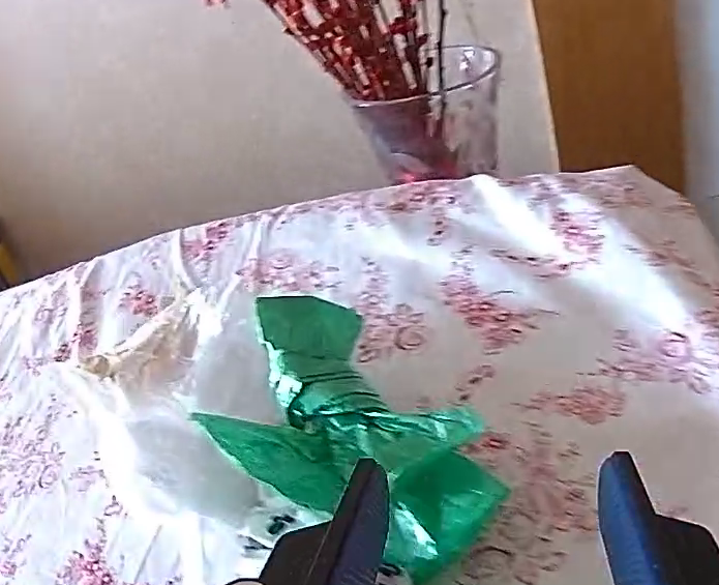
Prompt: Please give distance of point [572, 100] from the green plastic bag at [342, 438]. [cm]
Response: 62.7

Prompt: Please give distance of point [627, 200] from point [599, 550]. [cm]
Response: 19.2

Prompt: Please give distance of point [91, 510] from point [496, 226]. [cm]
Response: 25.2

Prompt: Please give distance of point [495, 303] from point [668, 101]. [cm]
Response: 55.0

